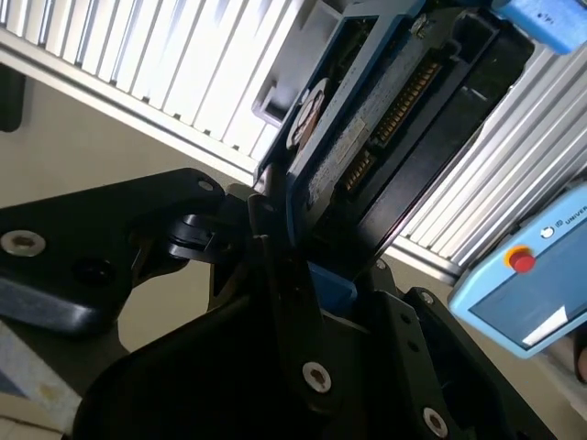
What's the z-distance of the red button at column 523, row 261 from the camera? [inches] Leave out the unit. 18.9
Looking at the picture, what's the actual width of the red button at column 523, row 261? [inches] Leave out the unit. 1.3
